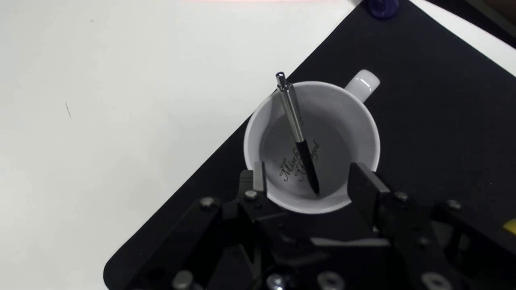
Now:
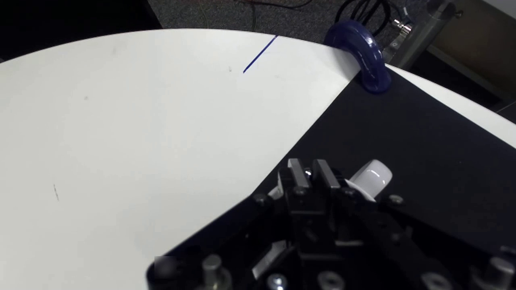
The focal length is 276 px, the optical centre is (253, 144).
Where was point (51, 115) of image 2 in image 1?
[61, 37]
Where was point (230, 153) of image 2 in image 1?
[233, 77]
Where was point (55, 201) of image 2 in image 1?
[70, 118]
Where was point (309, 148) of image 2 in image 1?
[310, 71]
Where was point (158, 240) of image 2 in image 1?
[165, 154]
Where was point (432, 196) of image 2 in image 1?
[424, 121]
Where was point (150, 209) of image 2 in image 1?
[157, 127]
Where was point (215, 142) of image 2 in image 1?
[218, 66]
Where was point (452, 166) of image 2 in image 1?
[449, 93]
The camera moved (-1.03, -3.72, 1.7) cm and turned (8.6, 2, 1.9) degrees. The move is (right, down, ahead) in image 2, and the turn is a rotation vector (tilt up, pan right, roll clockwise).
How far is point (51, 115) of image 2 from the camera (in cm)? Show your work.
Same point in image 1: (61, 37)
Lens distortion: small
With the camera's turn undone = (61, 37) rotated by (-8.6, -2, -1.9) degrees = (53, 87)
Parallax in y = 87 − 115 = -28 px
Pixels from centre = 87 − 144 = -57 px
Depth = (focal length × move down − pixels from centre × move ahead) / parallax = (276 × (-3.72) − (-57) × 1.7) / (-28) = (-1026.72 − (-96.9)) / (-28) = -929.82 / (-28) = 33.2 cm
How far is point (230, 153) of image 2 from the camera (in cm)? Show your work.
Same point in image 1: (233, 77)
Lens distortion: small
With the camera's turn undone = (233, 77) rotated by (-8.6, -2, -1.9) degrees = (222, 120)
Parallax in y = 120 − 153 = -33 px
Pixels from centre = 120 − 144 = -24 px
Depth = (focal length × move down − pixels from centre × move ahead) / parallax = (276 × (-3.72) − (-24) × 1.7) / (-33) = (-1026.72 − (-40.8)) / (-33) = -985.92 / (-33) = 29.9 cm
